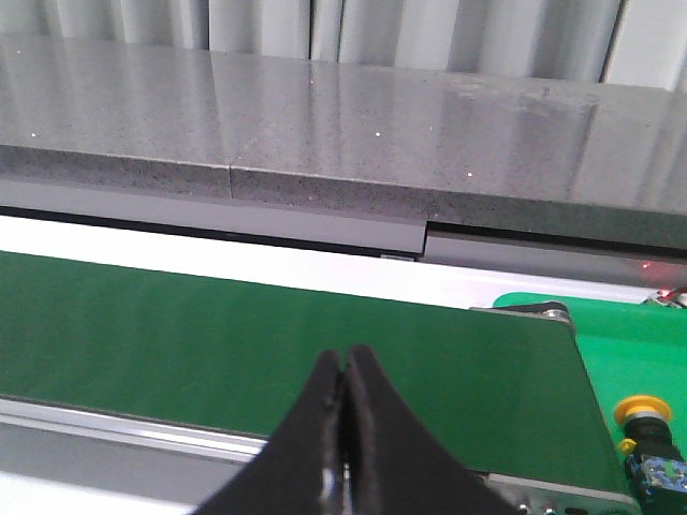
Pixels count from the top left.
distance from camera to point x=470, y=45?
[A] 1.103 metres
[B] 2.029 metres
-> A
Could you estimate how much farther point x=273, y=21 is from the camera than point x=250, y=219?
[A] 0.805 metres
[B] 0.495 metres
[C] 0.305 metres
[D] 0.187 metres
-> B
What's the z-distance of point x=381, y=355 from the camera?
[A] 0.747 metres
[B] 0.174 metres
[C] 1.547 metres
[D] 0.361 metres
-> D
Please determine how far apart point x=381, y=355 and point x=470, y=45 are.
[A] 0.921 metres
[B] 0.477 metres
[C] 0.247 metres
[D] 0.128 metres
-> A
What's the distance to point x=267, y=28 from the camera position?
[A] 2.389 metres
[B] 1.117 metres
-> B
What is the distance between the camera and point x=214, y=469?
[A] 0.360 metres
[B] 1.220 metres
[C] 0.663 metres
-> A
